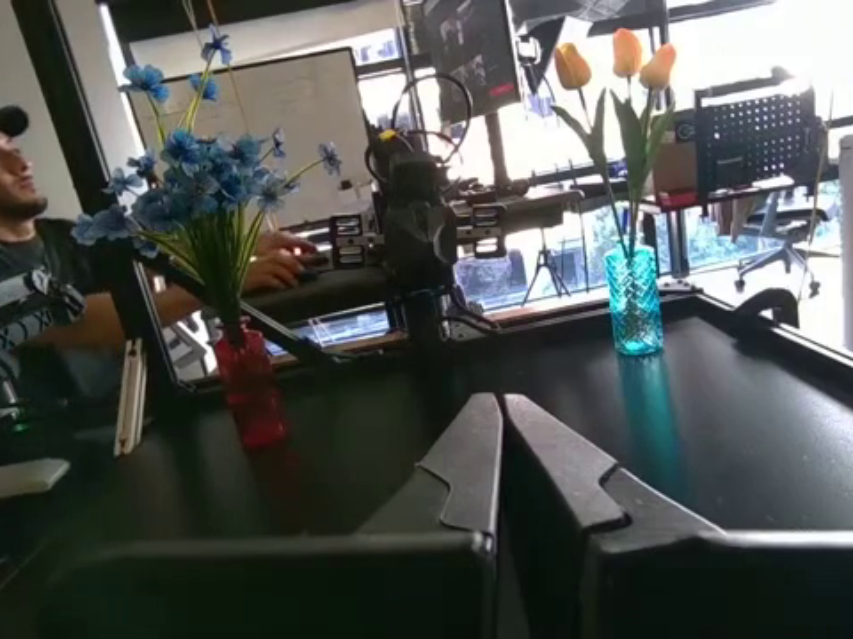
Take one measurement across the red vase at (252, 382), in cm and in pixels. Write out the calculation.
Actual size ≈ 5.1 cm
Endpoints: (225, 390), (275, 376)
Apparent size = √((275 - 225)² + (390 - 376)²) = 52 px
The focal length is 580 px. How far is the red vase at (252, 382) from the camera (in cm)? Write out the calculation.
Depth = focal length × actual size / apparent size = 580 × 5.1 / 52 = 56.9 cm
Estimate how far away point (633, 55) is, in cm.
59.0
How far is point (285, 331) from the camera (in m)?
0.755
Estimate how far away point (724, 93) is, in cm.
228.6
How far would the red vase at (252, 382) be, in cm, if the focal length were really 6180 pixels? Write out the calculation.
Depth = focal length × actual size / apparent size = 6180 × 5.1 / 52 = 606.1 cm
